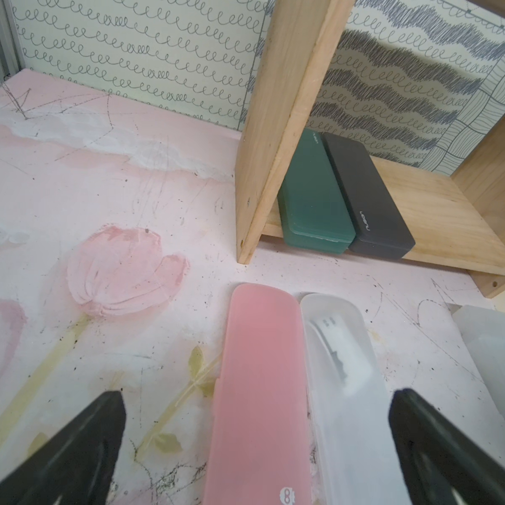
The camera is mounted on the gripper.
Prompt: Which side edge of the image is the black case at pixel (384, 239) close to, left or right?
Response: Right.

Prompt: Is the horizontal gap from the labelled frosted case at pixel (356, 455) to the right edge bigger than half the image width?
Response: No.

Prompt: Turning the camera which way, left or right, would succeed in moving the labelled frosted case at pixel (356, 455) toward the centre of the frame?
Response: Right.

